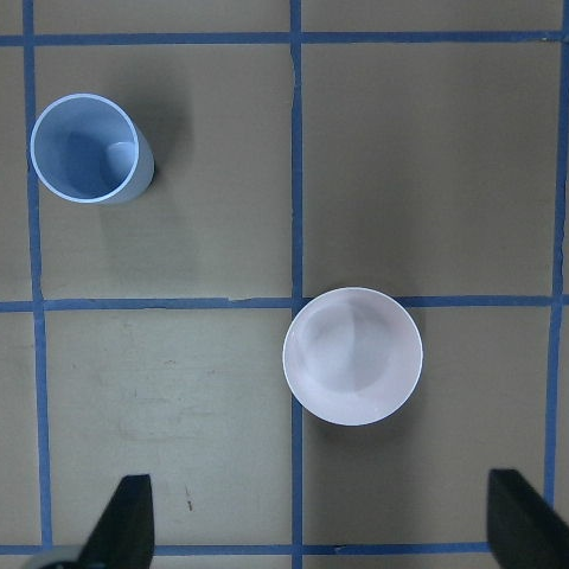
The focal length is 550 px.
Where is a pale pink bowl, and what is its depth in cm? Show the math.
Location: (355, 355)
Opposite edges: (282, 356), (423, 356)
Size in pixels = 423 − 282 = 141 px
Actual size ≈ 12.2 cm
Distance = focal length × actual size ÷ size in pixels = 550 × 12.2 ÷ 141 = 47.6 cm
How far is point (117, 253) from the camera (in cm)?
50.5
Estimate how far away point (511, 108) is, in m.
0.492
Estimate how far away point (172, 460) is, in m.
0.519
